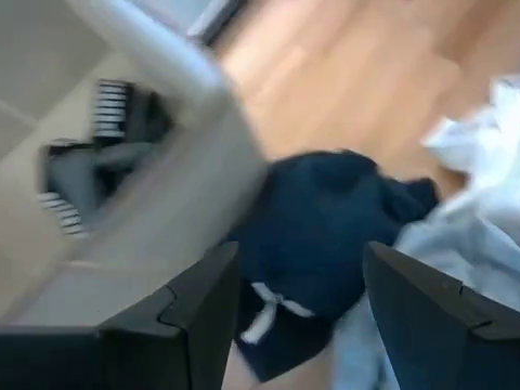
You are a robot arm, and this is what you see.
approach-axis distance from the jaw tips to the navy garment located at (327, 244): 16.6 cm
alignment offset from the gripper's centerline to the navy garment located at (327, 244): right 3.3 cm, down 8.0 cm
